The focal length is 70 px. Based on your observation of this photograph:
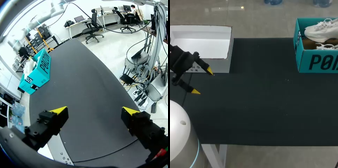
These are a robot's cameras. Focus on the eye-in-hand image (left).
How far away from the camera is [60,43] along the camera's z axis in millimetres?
2926

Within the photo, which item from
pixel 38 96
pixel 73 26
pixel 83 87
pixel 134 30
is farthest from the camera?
pixel 73 26

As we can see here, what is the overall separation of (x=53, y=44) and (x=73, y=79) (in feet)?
10.670

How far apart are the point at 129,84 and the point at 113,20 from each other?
3799 mm

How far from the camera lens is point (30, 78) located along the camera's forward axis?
0.461 metres

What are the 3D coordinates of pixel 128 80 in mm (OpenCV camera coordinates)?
(642, -47, 938)

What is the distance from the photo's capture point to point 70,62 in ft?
1.852

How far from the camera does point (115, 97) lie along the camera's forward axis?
307 mm

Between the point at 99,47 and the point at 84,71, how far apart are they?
1734mm

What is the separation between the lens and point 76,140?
264mm

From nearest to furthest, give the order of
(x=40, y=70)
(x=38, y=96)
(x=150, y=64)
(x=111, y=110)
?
(x=111, y=110)
(x=40, y=70)
(x=38, y=96)
(x=150, y=64)

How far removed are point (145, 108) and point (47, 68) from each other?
1195 mm

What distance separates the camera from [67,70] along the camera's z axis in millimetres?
530

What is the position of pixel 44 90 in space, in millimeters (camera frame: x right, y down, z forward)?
(-308, 53, 515)

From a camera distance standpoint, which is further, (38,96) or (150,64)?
(150,64)

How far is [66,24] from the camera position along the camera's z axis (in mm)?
2161

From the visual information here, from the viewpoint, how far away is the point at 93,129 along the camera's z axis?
27.0 centimetres

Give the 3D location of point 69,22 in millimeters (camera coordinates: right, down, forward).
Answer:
(-692, -2453, 2176)

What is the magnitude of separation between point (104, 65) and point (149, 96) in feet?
2.754

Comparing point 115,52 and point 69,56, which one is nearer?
point 69,56

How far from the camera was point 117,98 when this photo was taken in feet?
0.991

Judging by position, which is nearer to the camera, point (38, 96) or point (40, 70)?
point (40, 70)

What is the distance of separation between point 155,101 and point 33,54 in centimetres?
423.6
